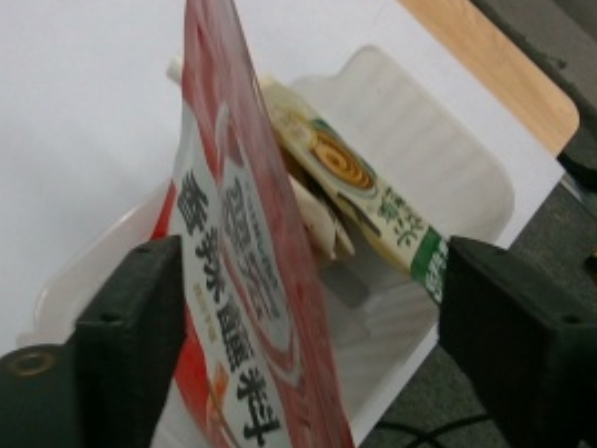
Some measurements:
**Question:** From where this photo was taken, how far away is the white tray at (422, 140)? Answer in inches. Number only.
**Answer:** 11.5

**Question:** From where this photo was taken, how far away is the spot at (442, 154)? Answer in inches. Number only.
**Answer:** 11.3

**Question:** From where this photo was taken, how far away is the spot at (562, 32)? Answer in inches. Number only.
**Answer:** 56.1

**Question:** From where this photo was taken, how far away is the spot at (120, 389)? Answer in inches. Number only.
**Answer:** 2.7

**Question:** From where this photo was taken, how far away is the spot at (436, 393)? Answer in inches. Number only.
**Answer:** 39.7

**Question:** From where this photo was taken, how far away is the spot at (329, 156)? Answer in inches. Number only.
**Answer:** 8.0

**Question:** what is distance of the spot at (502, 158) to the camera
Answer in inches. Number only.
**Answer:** 15.7

